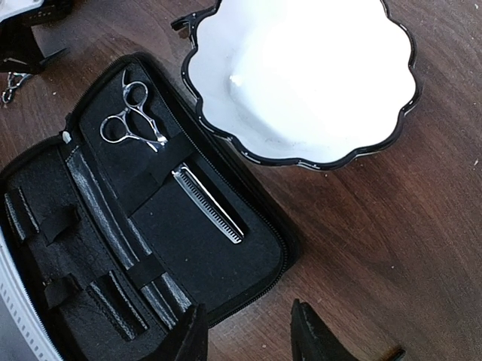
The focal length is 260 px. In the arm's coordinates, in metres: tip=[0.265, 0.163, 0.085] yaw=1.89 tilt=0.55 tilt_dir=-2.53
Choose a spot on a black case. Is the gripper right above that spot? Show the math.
Black case: at (83, 195)
Spot straight below the gripper: (266, 275)
Error right in the picture ≈ -0.153 m
Error up in the picture ≈ 0.054 m
Picture right, in the arm's axes = (cos(yaw), sin(yaw)) = (cos(1.89), sin(1.89)) = (-0.314, 0.949)
Picture up, in the arm's axes = (-sin(yaw), cos(yaw)) = (-0.949, -0.314)
Move = error right × picture right + error up × picture up = -0.153 × (-0.314, 0.949) + 0.054 × (-0.949, -0.314) = (-0.003, -0.162) m
Target = tip + move = (0.265, 0.163) + (-0.003, -0.162) = (0.262, 0.001) m
Length of the move = √((-0.003)² + (-0.162)²) = 0.162 m
Lined up (within 0.02 m)? 0.162 ≥ 0.02, so no
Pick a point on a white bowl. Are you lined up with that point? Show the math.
White bowl: at (305, 82)
Spot straight below the gripper: (266, 275)
Error right in the picture ≈ 0.031 m
Error up in the picture ≈ 0.126 m
Picture right, in the arm's axes = (cos(yaw), sin(yaw)) = (cos(1.89), sin(1.89)) = (-0.314, 0.949)
Picture up, in the arm's axes = (-sin(yaw), cos(yaw)) = (-0.949, -0.314)
Move = error right × picture right + error up × picture up = 0.031 × (-0.314, 0.949) + 0.126 × (-0.949, -0.314) = (-0.129, -0.010) m
Target = tip + move = (0.265, 0.163) + (-0.129, -0.010) = (0.136, 0.153) m
Length of the move = √((-0.129)² + (-0.010)²) = 0.129 m
Lined up (within 0.02 m)? 0.129 ≥ 0.02, so no
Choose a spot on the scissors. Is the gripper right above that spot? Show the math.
Scissors: at (131, 107)
Spot straight below the gripper: (266, 275)
Error right in the picture ≈ -0.101 m
Error up in the picture ≈ 0.122 m
Picture right, in the arm's axes = (cos(yaw), sin(yaw)) = (cos(1.89), sin(1.89)) = (-0.314, 0.949)
Picture up, in the arm's axes = (-sin(yaw), cos(yaw)) = (-0.949, -0.314)
Move = error right × picture right + error up × picture up = -0.101 × (-0.314, 0.949) + 0.122 × (-0.949, -0.314) = (-0.084, -0.134) m
Target = tip + move = (0.265, 0.163) + (-0.084, -0.134) = (0.181, 0.029) m
Length of the move = √((-0.084)² + (-0.134)²) = 0.158 m
Lined up (within 0.02 m)? 0.158 ≥ 0.02, so no
